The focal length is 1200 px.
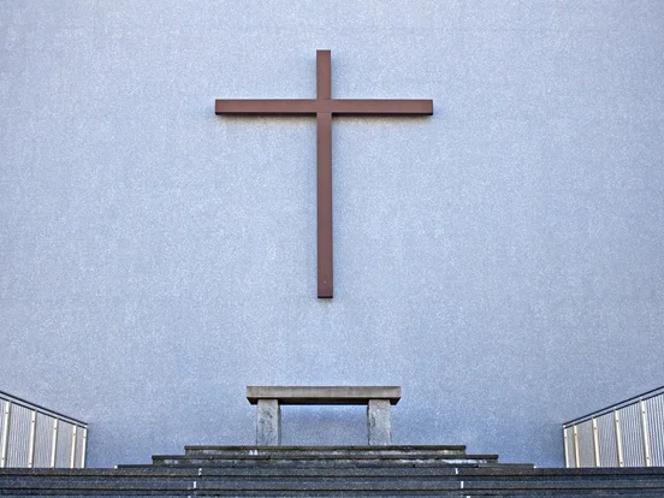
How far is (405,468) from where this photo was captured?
647cm

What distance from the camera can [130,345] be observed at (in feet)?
31.4

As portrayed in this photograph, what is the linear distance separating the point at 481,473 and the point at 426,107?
4453 millimetres

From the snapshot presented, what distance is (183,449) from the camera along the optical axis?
9345 millimetres

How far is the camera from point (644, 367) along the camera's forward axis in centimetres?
962

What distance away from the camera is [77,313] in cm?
963

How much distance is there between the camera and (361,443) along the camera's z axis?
9.35 m

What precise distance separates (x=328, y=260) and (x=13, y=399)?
2.69 metres

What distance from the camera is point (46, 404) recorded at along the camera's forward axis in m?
9.43

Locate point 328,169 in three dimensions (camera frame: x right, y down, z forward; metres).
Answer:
(-0.02, -0.66, 9.84)

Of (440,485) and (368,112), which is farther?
(368,112)

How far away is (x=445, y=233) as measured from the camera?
9.83m

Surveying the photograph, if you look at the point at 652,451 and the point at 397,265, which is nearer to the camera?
the point at 652,451

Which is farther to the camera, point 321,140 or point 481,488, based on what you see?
point 321,140

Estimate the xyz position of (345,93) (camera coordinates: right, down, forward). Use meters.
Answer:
(0.12, -1.34, 10.27)

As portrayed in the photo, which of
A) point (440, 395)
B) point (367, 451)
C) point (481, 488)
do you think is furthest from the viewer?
point (440, 395)

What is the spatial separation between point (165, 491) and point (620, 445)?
3.56 metres

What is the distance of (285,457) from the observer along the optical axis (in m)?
6.93

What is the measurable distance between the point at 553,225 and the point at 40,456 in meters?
4.48

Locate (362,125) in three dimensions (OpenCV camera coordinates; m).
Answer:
(0.26, -1.04, 10.12)

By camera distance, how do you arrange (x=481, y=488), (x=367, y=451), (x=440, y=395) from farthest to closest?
(x=440, y=395) → (x=367, y=451) → (x=481, y=488)

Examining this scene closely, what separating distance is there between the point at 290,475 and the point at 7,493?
1420 millimetres

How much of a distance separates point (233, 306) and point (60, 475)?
12.2 feet
